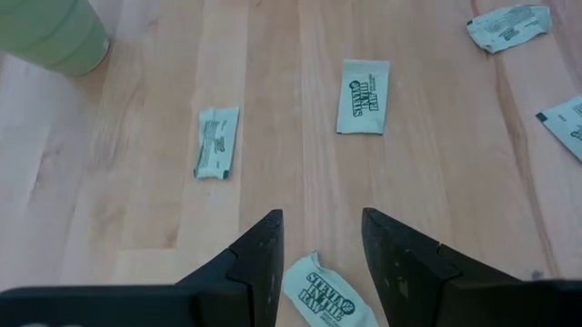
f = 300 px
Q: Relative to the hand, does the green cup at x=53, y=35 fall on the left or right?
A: left
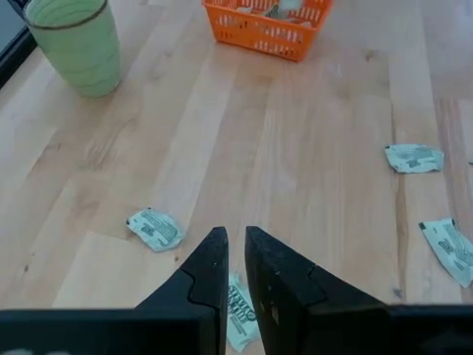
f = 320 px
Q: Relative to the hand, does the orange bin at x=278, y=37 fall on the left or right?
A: right
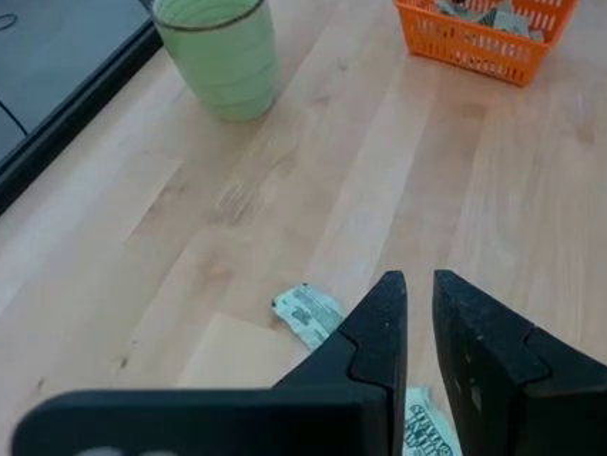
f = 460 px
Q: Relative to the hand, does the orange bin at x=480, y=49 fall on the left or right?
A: right
